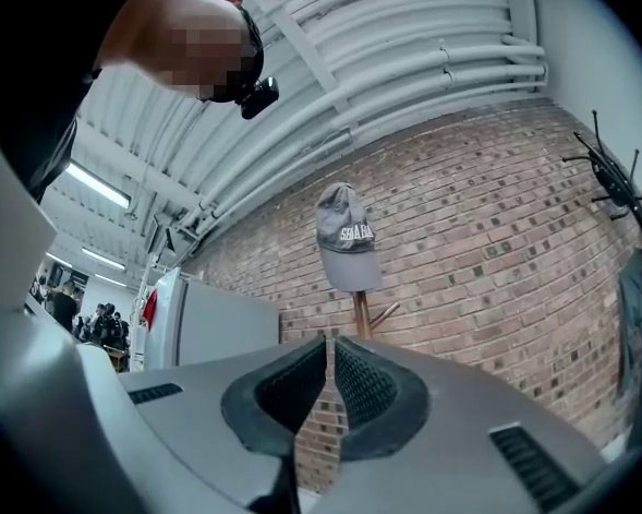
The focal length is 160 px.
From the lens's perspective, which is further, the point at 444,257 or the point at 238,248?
the point at 238,248

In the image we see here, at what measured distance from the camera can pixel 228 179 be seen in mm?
1240

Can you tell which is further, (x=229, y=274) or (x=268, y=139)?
(x=229, y=274)

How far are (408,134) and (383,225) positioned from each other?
78.9cm

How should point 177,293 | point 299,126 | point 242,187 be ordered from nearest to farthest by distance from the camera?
point 177,293, point 299,126, point 242,187

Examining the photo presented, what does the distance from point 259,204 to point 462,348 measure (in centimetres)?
187.6

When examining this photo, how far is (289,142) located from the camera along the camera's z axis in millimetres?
1318

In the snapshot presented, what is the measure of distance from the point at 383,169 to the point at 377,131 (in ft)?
1.332

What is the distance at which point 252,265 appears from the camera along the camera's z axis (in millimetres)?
1283

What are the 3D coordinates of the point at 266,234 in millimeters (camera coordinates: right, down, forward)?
(-458, -191, 1331)

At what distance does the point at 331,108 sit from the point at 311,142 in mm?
414

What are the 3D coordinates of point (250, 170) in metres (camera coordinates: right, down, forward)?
(-0.748, -0.900, 1.524)

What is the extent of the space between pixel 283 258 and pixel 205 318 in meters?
0.649

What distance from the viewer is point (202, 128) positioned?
1.076 meters

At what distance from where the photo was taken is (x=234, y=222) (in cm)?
183.3

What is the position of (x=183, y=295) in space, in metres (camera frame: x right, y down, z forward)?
(-0.479, 0.135, 0.471)

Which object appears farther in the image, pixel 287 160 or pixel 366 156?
pixel 287 160

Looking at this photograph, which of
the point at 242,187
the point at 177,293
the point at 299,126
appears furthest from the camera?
the point at 242,187

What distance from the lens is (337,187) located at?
14.19 inches

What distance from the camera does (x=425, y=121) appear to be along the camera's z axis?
88.2 cm

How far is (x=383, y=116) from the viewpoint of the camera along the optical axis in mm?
908

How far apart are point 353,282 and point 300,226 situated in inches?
34.77

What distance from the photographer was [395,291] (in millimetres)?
660
